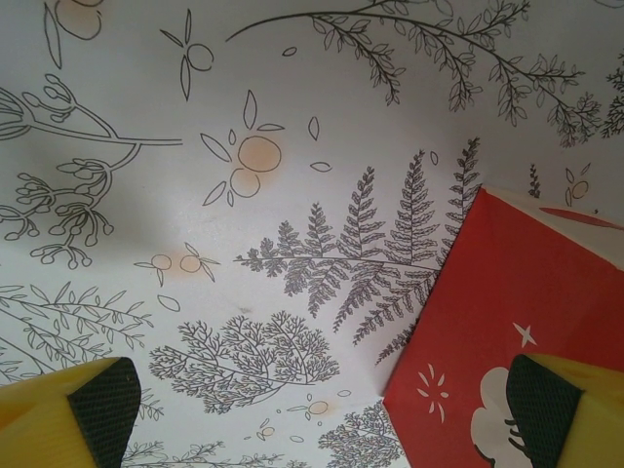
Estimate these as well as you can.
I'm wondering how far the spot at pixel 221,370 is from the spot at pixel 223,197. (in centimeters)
Roughly 7.4 centimeters
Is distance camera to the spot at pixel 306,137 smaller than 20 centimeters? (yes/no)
Yes
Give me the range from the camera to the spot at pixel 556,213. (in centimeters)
Roughly 12.9 centimeters
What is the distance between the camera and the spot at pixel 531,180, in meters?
Roughly 0.142 meters
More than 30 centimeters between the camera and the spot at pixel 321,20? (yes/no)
No
